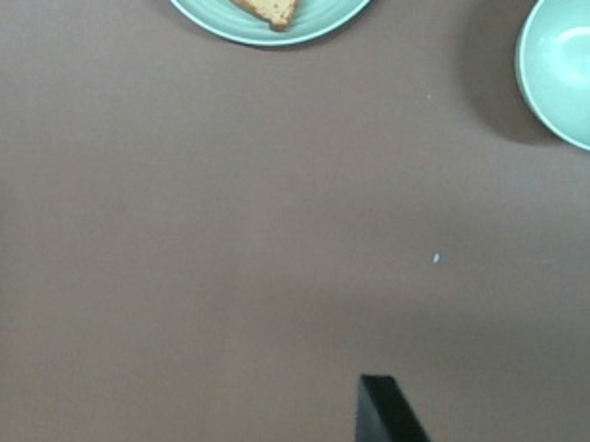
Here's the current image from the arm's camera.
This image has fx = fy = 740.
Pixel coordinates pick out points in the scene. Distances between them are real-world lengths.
What's the spatial distance between the spot at (x=520, y=124) and the spot at (x=208, y=39)? Tell me briefly.
Answer: 24.8 centimetres
Distance of the spot at (x=208, y=39) from the lens? Tell me briefly.
Answer: Roughly 56.2 centimetres from the viewpoint.
If I'm looking through this camera, how far away is the spot at (x=328, y=178)? Tell me briefly.
Answer: It's 58.5 centimetres away.
Measure the straight-line distance from the spot at (x=328, y=178) to the spot at (x=214, y=225). Tell me briefly.
Answer: I'd say 9.7 centimetres.
Estimate the camera's range to the spot at (x=520, y=124). Tell me briefly.
Answer: I'd say 58.8 centimetres.
Give me the range from the camera to the spot at (x=214, y=225). Tell me briefly.
Answer: Around 58.5 centimetres.
Depth of the spot at (x=265, y=94) from the viewer? Tell me briefly.
Answer: It's about 57.2 centimetres away.
